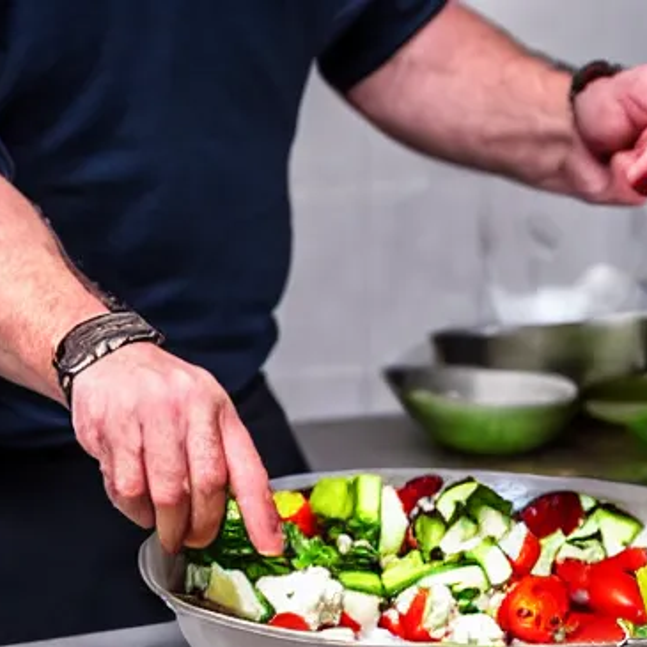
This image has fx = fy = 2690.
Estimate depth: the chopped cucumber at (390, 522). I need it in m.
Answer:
~1.5 m
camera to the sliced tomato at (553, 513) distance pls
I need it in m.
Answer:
~1.6 m
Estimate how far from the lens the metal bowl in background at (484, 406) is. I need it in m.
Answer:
~2.3 m
